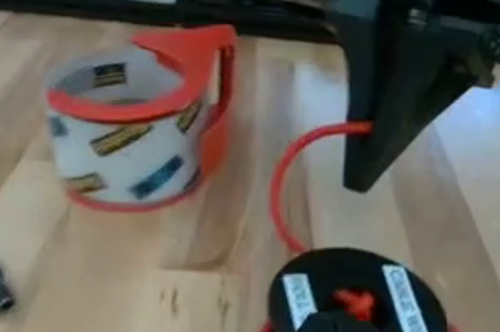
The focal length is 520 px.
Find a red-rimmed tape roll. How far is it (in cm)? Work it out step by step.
Location: (139, 129)
Edges: (50, 129), (226, 114)
Apparent size = sqrt((226 - 50)^2 + (129 - 114)^2) = 177 px
True size ≈ 8.9 cm
Depth = focal length * true size / apparent size = 520 * 8.9 / 177 = 26.1 cm
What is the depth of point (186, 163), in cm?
27.7
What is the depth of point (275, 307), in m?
0.194
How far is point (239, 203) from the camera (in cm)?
29.1
